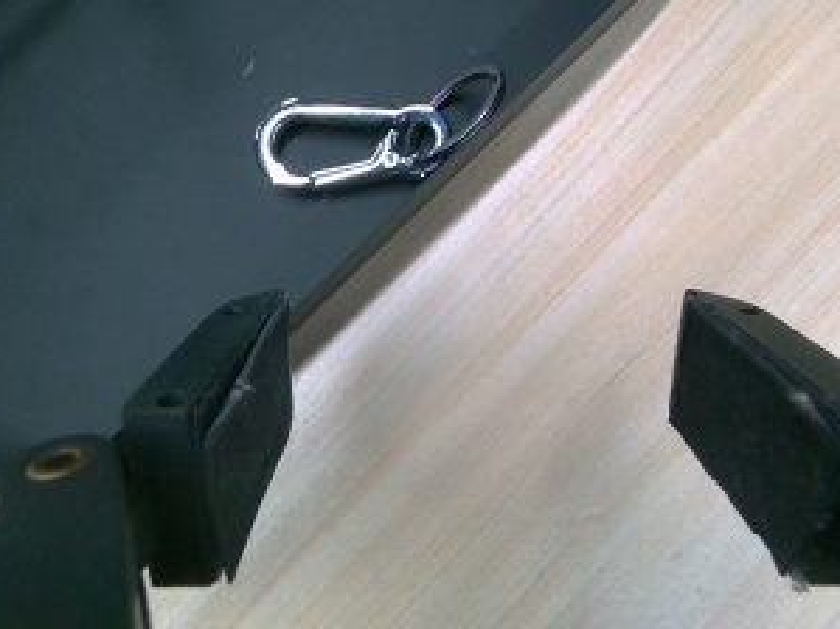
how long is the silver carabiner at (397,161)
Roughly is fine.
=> ~49 mm
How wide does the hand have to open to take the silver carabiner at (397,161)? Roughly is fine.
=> ~20 mm
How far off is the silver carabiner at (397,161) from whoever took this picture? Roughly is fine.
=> ~157 mm
